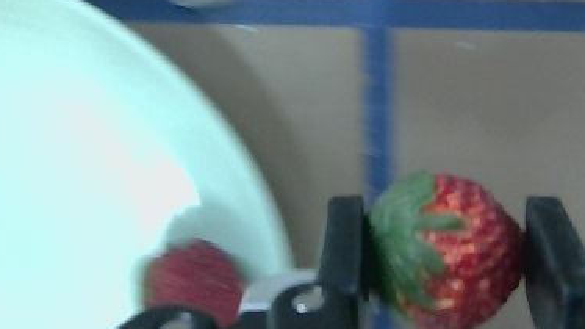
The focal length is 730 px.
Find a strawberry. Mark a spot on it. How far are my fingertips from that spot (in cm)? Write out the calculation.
Where the fingertips would meet: pixel (446, 242), depth: about 15.9 cm
Strawberry: pixel (446, 240), depth: about 13.9 cm
Forward = object depth - fingertip depth = 13.9 - 15.9 = -2.0 cm
Right of the fingertips: about -0.1 cm
Down from the fingertips: about -0.5 cm
Total distance = sqrt(forward^2 + right^2 + down^2) = sqrt((-2.0)^2 + (-0.1)^2 + (-0.5)^2) = 2.1 cm
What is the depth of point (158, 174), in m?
0.229
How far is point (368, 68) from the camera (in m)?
0.228
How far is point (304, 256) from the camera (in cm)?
24.3
